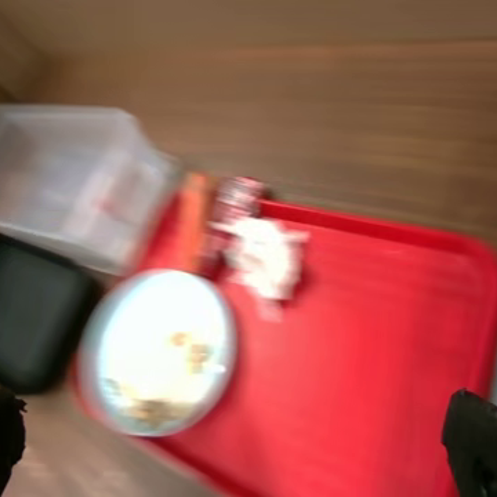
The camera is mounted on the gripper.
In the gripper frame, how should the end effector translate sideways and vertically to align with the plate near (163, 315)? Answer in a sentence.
You'd move 3.3 inches to the left and 8.8 inches down.
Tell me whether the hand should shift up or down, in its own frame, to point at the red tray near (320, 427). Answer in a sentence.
Move the gripper down.
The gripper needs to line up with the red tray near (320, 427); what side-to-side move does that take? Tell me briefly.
Best guess: 3.2 inches to the right.
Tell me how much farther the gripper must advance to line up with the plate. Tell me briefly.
Still 14.9 inches.
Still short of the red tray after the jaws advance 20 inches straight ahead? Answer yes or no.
No
